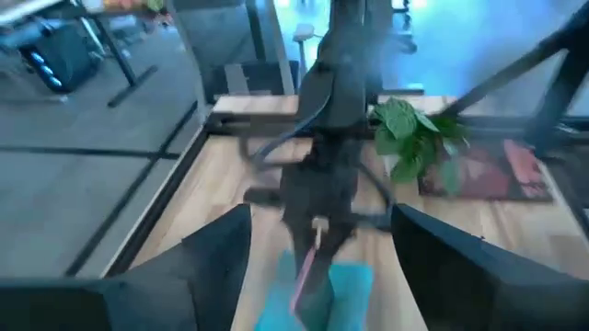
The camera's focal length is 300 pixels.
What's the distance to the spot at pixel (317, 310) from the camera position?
368 mm
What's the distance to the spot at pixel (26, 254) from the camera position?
1725 mm
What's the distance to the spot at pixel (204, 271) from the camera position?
66 mm
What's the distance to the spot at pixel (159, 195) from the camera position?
643 mm
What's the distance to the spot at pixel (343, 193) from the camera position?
307 mm
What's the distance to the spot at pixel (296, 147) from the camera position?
706 mm
